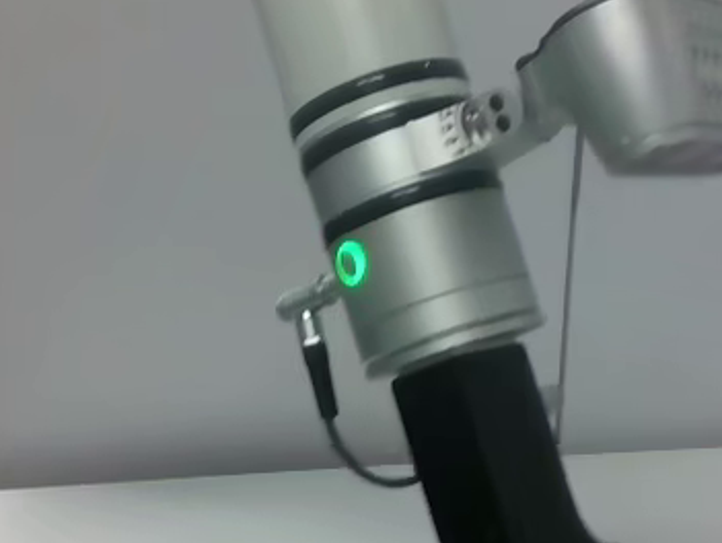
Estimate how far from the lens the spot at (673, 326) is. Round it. 83 cm or so.
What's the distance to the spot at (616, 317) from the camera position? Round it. 82 cm.
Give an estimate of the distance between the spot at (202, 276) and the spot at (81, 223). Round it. I get 8 cm.
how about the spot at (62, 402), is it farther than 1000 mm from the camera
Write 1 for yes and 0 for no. 0
